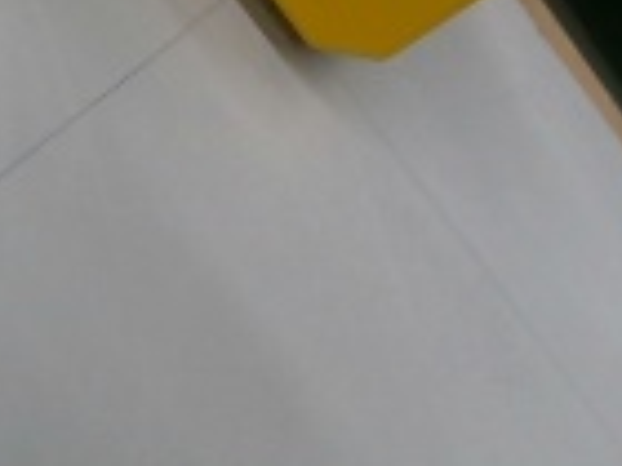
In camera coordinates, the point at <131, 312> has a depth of 144 millimetres.
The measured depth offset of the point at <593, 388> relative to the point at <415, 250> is 36 millimetres.
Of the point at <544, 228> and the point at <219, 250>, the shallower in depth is the point at <219, 250>.
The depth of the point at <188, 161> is 169 millimetres.
